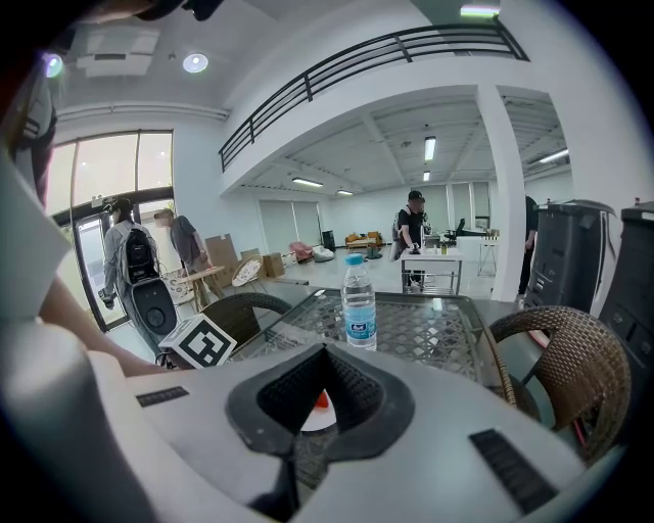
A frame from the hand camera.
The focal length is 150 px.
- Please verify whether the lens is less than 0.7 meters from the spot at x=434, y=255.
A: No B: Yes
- A
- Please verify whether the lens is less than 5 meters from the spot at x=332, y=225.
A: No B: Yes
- A
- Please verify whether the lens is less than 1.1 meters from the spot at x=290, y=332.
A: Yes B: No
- A
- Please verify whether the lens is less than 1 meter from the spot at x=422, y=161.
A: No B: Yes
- A
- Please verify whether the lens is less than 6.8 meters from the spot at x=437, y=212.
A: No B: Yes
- B
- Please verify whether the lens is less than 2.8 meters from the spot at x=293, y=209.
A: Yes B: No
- B
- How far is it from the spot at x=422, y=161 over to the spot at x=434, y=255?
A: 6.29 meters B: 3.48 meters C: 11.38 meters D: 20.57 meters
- B
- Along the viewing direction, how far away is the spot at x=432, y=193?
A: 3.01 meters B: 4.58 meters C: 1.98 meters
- B
